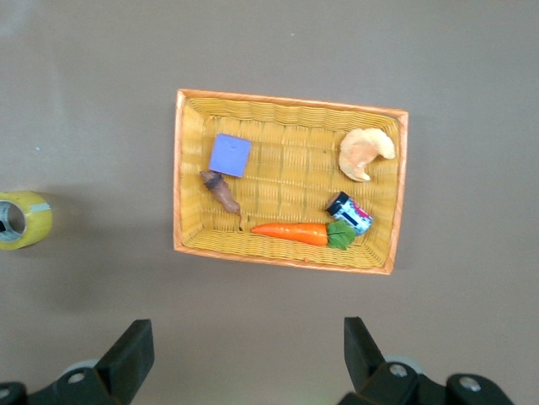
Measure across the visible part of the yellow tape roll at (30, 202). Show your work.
Actual size ~ 10.4 cm
Edges: (26, 191), (26, 245)
Size in pixels = 245 - 191 = 54 px
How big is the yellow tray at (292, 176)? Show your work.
Actual size ~ 39.5 cm
Edges: (174, 172), (403, 192)
Size in pixels = sqrt((403 - 174)**2 + (192 - 172)**2) = 230 px
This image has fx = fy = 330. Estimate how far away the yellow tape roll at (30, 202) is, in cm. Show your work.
Depth = focal length * actual size / size in pixels = 330 * 10.4 / 54 = 63.6 cm
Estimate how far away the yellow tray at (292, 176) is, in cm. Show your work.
Depth = focal length * actual size / size in pixels = 330 * 39.5 / 230 = 56.7 cm
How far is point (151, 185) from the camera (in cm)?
63.8
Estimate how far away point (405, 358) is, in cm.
65.6
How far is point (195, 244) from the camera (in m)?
0.593
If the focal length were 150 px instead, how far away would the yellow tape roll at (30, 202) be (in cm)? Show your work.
Depth = focal length * actual size / size in pixels = 150 * 10.4 / 54 = 28.9 cm
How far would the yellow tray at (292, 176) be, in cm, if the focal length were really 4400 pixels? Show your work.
Depth = focal length * actual size / size in pixels = 4400 * 39.5 / 230 = 755.7 cm
